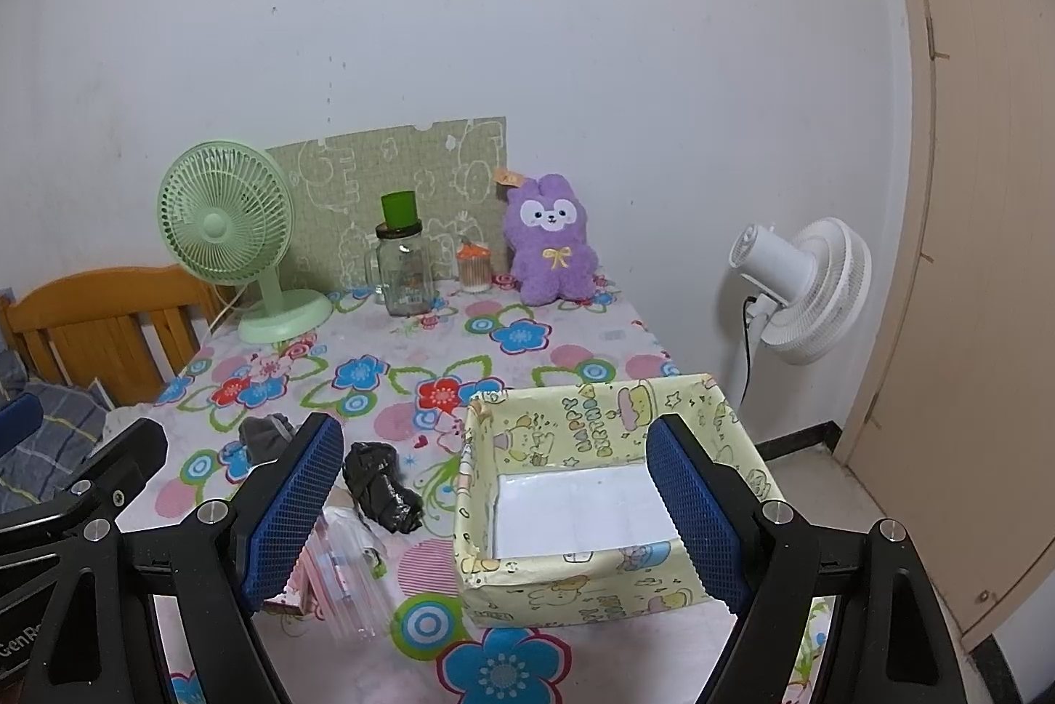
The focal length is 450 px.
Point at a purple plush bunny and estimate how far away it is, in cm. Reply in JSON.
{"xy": [555, 262], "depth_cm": 67.5}
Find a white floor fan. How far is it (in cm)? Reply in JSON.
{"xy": [814, 278], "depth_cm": 65.0}
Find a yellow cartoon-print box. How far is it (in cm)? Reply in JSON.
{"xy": [559, 430], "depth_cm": 34.3}
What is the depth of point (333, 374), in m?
0.56
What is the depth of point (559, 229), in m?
0.69
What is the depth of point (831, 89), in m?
0.70
